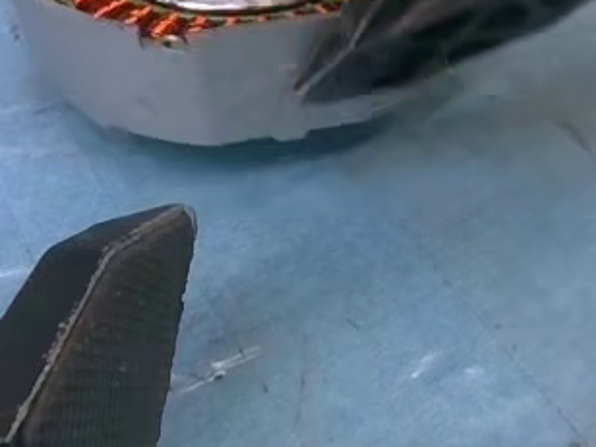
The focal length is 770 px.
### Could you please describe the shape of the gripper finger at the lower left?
It is a wedge-like shape that narrows toward a blunt tip.

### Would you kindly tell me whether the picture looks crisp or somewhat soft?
The picture looks somewhat soft, with blurry areas such as the dark finger at the upper right.

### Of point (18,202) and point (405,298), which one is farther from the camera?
point (18,202)

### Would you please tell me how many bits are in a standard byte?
Eight bits

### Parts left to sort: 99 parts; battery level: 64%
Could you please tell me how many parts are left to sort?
99 parts

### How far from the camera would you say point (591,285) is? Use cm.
12.1

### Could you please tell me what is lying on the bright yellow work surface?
The surface is actually blue, and a grey, rounded part with copper-orange windings is on it.

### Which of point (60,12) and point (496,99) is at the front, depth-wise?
point (60,12)

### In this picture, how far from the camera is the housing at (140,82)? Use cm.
12.8

